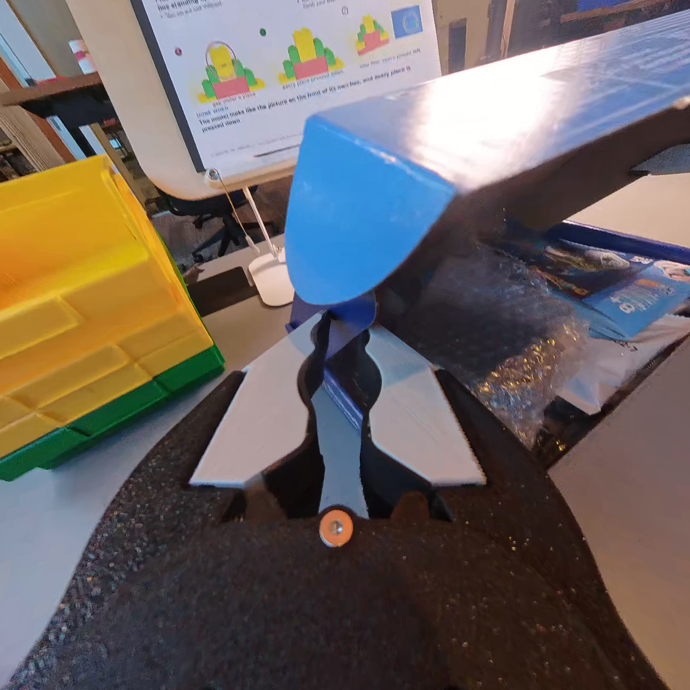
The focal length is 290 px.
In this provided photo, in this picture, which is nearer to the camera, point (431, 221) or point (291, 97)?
point (431, 221)

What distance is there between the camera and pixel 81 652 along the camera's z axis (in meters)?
0.040

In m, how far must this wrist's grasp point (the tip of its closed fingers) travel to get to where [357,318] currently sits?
0.032

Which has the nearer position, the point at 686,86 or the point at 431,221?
the point at 431,221

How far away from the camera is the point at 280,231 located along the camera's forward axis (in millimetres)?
2310

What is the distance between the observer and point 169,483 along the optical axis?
6.3cm

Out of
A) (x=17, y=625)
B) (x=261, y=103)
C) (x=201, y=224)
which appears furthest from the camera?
(x=201, y=224)

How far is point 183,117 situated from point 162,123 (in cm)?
2.4

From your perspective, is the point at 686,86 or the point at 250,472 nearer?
the point at 250,472

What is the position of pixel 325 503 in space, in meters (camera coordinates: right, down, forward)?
(-0.015, 0.120, 0.219)

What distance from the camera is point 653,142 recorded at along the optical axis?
221 mm

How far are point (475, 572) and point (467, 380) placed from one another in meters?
0.150

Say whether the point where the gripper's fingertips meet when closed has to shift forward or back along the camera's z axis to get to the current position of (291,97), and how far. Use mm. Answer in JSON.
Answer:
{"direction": "forward", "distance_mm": 161}

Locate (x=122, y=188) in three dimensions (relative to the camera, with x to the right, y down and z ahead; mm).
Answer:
(-225, -158, 293)

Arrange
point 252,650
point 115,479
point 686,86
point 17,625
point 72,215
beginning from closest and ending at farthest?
point 252,650
point 686,86
point 17,625
point 115,479
point 72,215

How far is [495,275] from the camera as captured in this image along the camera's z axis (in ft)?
0.799

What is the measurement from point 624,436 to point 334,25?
0.462 metres

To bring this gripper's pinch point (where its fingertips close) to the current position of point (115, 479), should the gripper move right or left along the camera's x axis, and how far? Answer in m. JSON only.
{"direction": "left", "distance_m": 0.209}

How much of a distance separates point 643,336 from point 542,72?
0.196 meters

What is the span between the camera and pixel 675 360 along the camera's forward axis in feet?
0.810

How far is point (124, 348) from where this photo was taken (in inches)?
9.61

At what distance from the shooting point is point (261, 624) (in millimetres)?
41

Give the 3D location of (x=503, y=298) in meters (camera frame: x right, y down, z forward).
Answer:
(0.122, -0.036, 0.224)

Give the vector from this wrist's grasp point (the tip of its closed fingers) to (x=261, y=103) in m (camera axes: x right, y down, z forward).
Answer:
(-0.090, -0.245, 0.158)

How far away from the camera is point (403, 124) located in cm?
7.3

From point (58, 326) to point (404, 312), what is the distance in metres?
0.254

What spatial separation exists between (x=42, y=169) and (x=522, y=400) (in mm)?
2680
